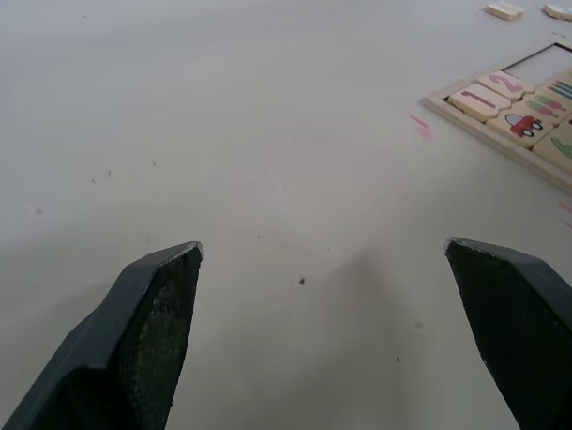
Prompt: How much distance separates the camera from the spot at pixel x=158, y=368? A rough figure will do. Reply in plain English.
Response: The spot at pixel x=158, y=368 sits about 3 inches away.

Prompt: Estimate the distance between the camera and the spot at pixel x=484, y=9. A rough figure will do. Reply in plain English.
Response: Its depth is about 14 inches.

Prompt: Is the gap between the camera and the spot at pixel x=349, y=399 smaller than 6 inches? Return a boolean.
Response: true

